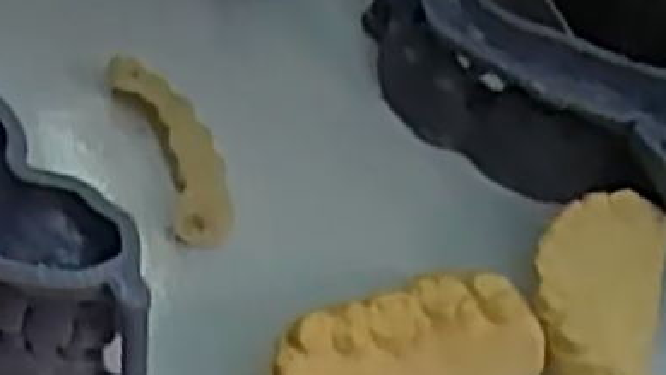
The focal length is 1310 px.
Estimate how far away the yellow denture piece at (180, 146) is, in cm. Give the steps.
Opposite edges: (132, 57), (215, 244)
True size ≈ 4.4 cm
Size in the image = √((215 - 132)² + (244 - 57)²) = 205 px
Depth = focal length × true size / size in the image = 1310 × 4.4 / 205 = 28.1 cm
